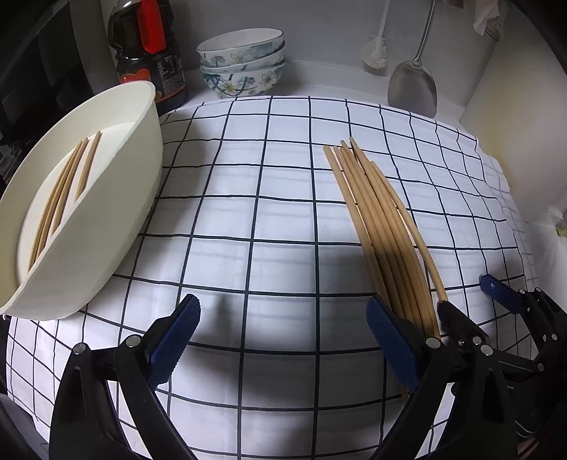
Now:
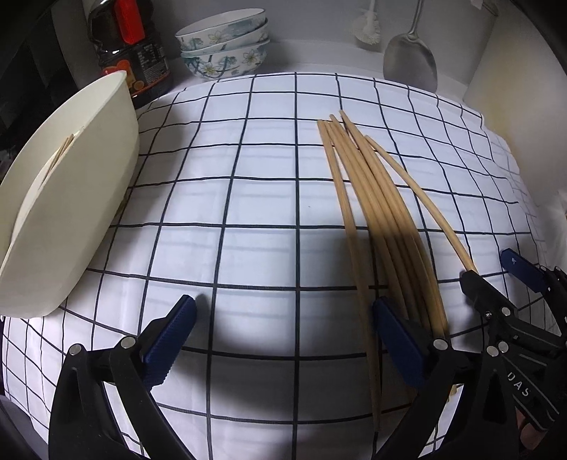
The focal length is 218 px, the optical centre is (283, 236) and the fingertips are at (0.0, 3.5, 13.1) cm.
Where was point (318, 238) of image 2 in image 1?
[334, 253]
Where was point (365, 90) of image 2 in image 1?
[372, 116]
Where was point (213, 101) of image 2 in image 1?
[233, 120]
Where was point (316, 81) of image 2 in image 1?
[328, 106]
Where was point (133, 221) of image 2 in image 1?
[162, 231]
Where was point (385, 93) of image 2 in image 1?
[389, 120]
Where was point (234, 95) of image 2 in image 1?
[253, 115]
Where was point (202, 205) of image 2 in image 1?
[231, 220]
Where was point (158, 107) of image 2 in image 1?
[177, 120]
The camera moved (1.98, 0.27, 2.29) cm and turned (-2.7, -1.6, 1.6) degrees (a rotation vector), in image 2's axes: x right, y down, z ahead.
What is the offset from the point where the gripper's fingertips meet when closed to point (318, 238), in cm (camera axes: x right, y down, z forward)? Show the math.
In image 1: (334, 253)
Lens distortion: small
Corrected for the turn = (334, 253) rotated by (2.7, 1.6, -1.6) degrees = (341, 241)
Disparity in x = 341 − 318 = 23 px
Pixels from centre = 341 − 283 = 58 px
Depth = (focal length × move right − pixels from centre × move ahead) ÷ disparity = (218 × 1.98 − 58 × 2.29) ÷ 23 = (431.64 − 132.82) ÷ 23 = 298.82 ÷ 23 = 13.0 cm
Right of the camera = (x − centre x) × depth ÷ focal length = (318 − 283) × 13.0 ÷ 218 = 2.1 cm
Down from the camera = (y − centre y) × depth ÷ focal length = (238 − 236) × 13.0 ÷ 218 = 0.1 cm
Offset = (right, down, depth) − fingertips = (2.1, 0.1, 13.0) − (0.0, 3.5, 13.1) = (2.1, -3.4, -0.1) cm
Would closing now pinch that exact spot? no
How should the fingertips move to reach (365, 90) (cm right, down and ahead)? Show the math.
In image 1: (372, 116)
Lens distortion: too large to triangulate
Depth by eye ≈ 19.4 cm
Right of the camera ≈ 9.4 cm
Down from the camera ≈ -16.7 cm
Offset = (right, down, depth) − fingertips = (9.4, -16.7, 19.4) − (0.0, 3.5, 13.1) = (9.4, -20.2, 6.3) cm
Would closing now pinch that exact spot? no
